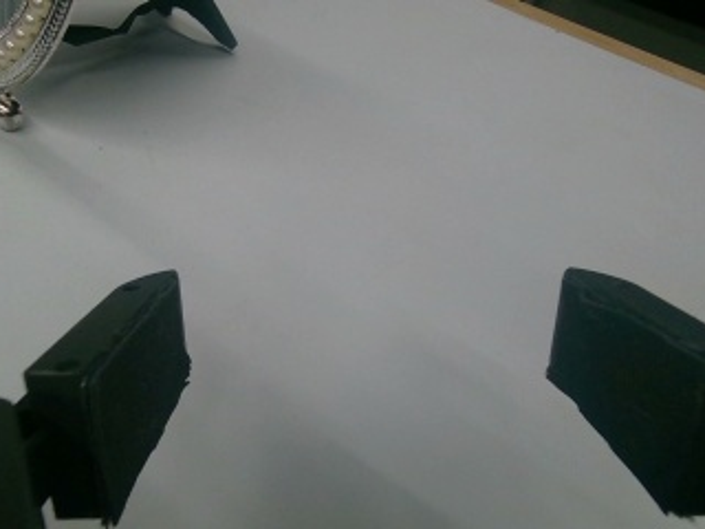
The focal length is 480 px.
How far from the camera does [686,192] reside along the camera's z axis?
0.267 meters

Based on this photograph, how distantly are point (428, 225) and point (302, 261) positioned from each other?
0.192 ft

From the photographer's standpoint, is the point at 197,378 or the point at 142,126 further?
the point at 142,126

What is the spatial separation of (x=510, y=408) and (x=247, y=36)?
235 mm

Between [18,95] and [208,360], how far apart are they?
15.0cm

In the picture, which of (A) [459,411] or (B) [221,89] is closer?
(A) [459,411]

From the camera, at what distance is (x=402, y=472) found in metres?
0.132

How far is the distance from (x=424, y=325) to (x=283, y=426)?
0.061m

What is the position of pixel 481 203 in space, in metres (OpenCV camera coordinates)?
(0.057, -0.027, 0.218)

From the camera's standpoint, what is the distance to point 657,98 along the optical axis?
33.6cm

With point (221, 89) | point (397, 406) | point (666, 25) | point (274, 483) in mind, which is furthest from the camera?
point (666, 25)

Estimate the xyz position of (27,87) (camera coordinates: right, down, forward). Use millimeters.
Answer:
(-141, -77, 198)

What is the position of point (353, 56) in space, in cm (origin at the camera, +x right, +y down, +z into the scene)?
(0.0, -12.2, 28.0)

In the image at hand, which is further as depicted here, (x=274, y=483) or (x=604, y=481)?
(x=604, y=481)

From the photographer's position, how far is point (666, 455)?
0.071 metres

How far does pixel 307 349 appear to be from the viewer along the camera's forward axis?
149mm

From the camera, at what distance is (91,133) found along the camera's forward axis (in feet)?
0.618

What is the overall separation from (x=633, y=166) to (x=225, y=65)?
22.7cm

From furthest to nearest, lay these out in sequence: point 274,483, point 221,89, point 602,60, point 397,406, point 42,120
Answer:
point 602,60
point 221,89
point 42,120
point 397,406
point 274,483

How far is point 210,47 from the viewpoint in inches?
9.90

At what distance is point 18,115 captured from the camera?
176 mm

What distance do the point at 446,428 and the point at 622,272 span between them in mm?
120

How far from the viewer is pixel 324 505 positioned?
0.398 ft
